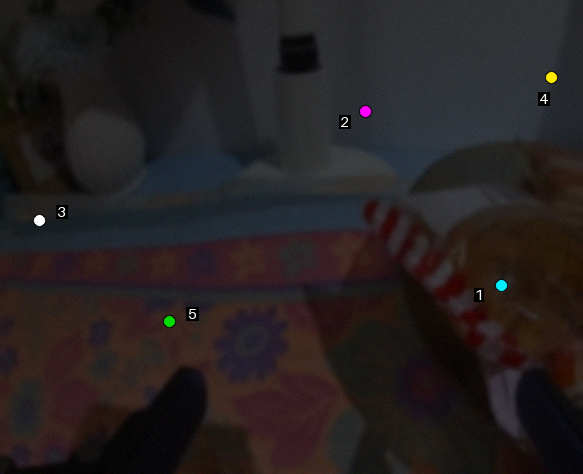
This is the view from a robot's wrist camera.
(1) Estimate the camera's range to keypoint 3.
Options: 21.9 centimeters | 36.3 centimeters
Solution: 36.3 centimeters
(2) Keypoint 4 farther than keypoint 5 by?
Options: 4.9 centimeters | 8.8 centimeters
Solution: 4.9 centimeters
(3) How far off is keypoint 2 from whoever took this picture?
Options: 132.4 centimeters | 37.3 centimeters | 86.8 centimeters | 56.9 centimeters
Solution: 37.3 centimeters
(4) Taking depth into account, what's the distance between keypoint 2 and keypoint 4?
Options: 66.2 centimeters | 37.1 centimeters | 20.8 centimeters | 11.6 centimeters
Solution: 20.8 centimeters
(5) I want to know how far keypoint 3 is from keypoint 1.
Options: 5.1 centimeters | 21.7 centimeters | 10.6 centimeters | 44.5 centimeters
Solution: 44.5 centimeters
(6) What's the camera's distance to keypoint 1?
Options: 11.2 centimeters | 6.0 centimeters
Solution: 11.2 centimeters
